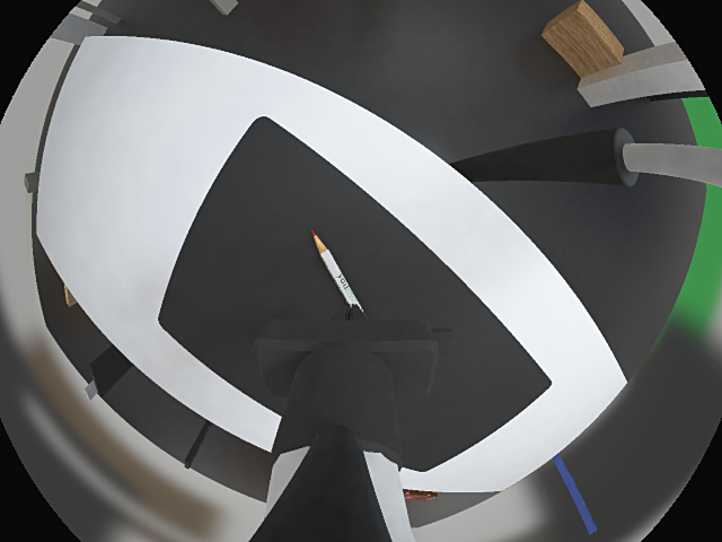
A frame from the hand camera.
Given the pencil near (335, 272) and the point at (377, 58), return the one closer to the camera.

The pencil near (335, 272) is nearer the lens.

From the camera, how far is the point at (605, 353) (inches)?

Its depth is about 11.7 in.

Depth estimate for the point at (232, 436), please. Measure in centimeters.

Estimated at 177.1 cm.

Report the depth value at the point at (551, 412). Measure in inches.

I'd estimate 13.5 in.

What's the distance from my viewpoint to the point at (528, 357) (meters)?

That's 0.285 m.

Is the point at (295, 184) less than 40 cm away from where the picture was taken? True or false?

True.

